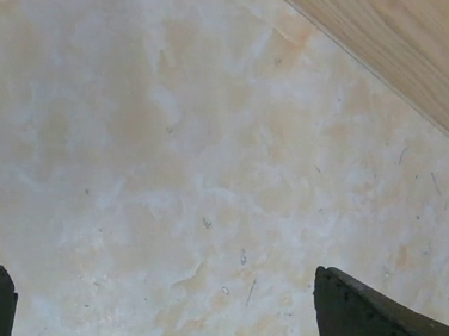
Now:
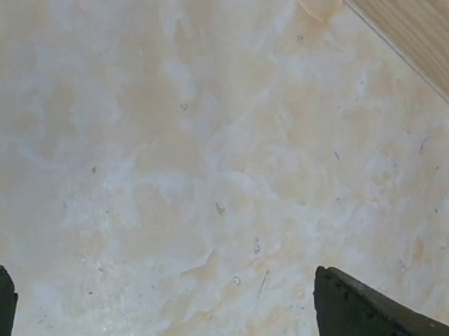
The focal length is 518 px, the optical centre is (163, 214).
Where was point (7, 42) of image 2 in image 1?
[4, 78]
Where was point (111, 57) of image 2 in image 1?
[100, 88]
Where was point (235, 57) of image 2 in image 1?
[217, 82]
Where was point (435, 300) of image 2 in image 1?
[420, 304]
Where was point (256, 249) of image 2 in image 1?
[242, 260]
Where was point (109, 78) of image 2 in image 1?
[98, 106]
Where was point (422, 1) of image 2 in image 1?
[390, 24]
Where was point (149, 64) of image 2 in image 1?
[136, 92]
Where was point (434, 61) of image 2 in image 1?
[407, 77]
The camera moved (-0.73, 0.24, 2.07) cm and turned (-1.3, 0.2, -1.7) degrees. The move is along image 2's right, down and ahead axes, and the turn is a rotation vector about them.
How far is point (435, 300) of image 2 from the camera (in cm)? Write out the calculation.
Same point in image 1: (420, 304)
Lens distortion: small
Corrected for the turn = (420, 304) rotated by (1.3, -0.2, 1.7) degrees = (414, 299)
Disparity in x = 414 - 435 = -21 px
Pixels from centre = 414 - 163 = 251 px
Depth = (focal length · move right - pixels from centre · move ahead) / disparity = (518 · (-0.73) - 251 · 2.07) / (-21) = (-378.14 - 519.57) / (-21) = -897.71 / (-21) = 42.7 cm
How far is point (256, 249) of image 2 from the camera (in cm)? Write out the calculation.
Same point in image 1: (242, 260)
Lens distortion: small
Corrected for the turn = (242, 260) rotated by (1.3, -0.2, 1.7) degrees = (239, 250)
Disparity in x = 239 - 256 = -17 px
Pixels from centre = 239 - 163 = 76 px
Depth = (focal length · move right - pixels from centre · move ahead) / disparity = (518 · (-0.73) - 76 · 2.07) / (-17) = (-378.14 - 157.32) / (-17) = -535.46 / (-17) = 31.5 cm
